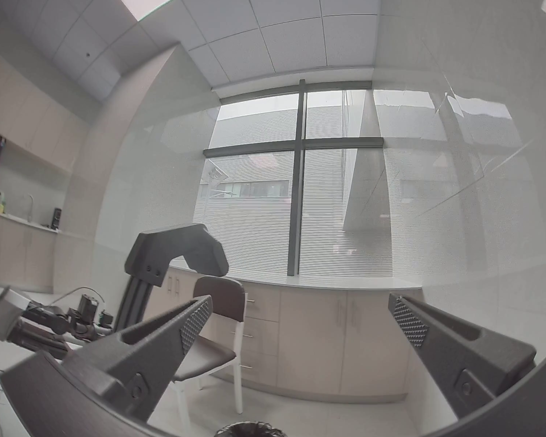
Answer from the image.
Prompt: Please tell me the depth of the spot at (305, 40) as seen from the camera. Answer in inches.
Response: 55 in, roughly.

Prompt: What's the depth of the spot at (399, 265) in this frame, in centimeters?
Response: Estimated at 120 cm.

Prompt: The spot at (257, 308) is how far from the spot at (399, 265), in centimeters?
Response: About 104 cm apart.

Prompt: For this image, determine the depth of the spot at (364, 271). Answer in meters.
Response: 1.39 m.

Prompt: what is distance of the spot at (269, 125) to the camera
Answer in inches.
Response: About 78 in from the camera.

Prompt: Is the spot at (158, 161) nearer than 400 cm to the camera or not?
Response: yes

